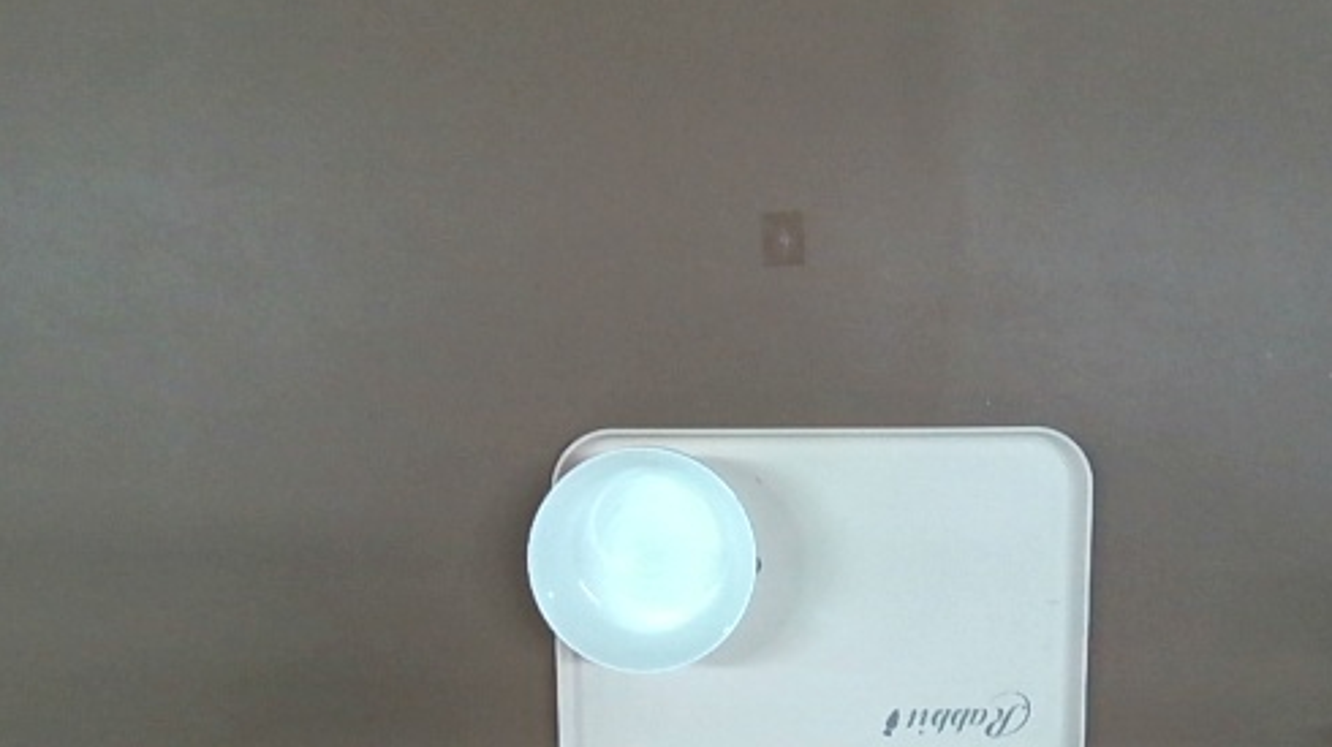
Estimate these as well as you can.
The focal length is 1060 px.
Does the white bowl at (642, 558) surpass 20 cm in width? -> no
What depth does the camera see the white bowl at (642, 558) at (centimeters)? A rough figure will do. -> 59 cm
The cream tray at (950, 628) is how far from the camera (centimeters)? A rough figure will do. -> 61 cm
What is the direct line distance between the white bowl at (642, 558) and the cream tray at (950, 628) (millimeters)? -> 182 mm
